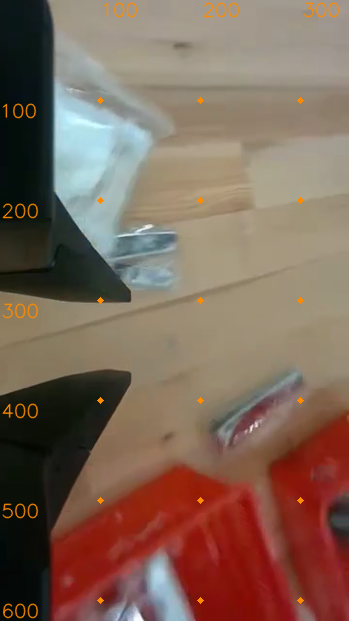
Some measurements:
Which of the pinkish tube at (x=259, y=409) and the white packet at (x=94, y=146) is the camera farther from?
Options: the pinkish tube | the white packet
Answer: the pinkish tube
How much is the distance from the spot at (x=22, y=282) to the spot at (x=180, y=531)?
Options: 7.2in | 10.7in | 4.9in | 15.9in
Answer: 4.9in
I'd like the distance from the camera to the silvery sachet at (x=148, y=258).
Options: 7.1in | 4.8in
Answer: 7.1in
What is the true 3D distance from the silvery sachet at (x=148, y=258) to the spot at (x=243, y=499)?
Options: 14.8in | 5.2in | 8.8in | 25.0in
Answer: 5.2in
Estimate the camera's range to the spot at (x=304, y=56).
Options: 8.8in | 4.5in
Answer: 8.8in
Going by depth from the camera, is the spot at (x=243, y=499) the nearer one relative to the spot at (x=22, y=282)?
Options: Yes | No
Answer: No
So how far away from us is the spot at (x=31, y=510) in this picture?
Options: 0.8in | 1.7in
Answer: 1.7in
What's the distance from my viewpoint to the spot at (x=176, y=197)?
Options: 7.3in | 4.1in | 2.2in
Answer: 7.3in
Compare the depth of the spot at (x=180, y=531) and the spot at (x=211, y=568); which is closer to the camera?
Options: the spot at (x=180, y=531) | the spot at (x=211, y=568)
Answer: the spot at (x=180, y=531)
